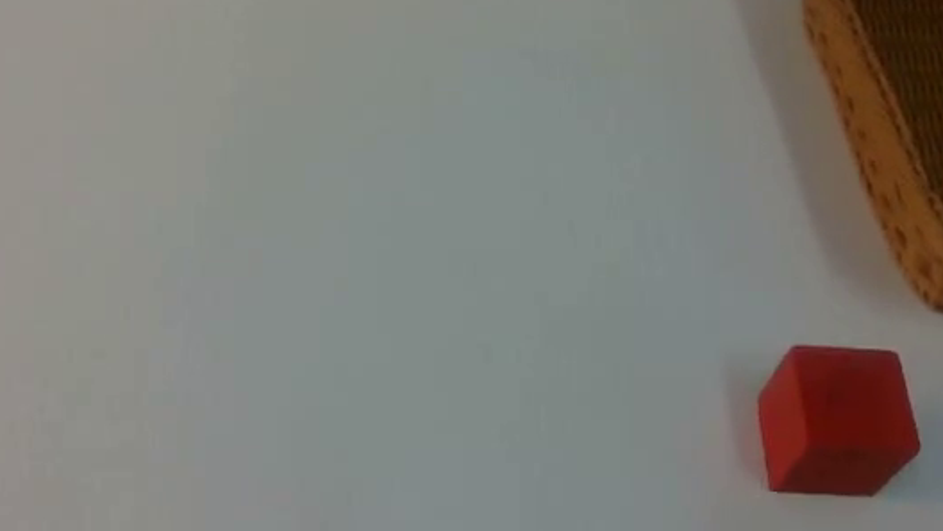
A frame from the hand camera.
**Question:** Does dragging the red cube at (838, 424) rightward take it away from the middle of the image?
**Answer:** yes

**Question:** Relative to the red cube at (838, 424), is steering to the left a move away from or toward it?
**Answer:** away from

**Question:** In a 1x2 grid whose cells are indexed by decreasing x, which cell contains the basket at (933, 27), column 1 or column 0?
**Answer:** column 0

